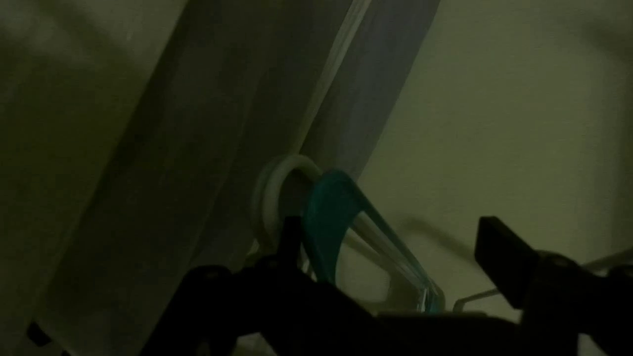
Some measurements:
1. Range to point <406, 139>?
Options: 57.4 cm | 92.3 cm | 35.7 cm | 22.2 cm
57.4 cm
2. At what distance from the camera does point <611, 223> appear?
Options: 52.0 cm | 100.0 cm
52.0 cm
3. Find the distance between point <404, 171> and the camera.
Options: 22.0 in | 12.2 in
22.0 in
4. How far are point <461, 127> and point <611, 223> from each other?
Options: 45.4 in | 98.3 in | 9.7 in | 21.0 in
9.7 in
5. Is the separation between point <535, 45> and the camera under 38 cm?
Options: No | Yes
No
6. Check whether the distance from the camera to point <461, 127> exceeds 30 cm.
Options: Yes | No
Yes
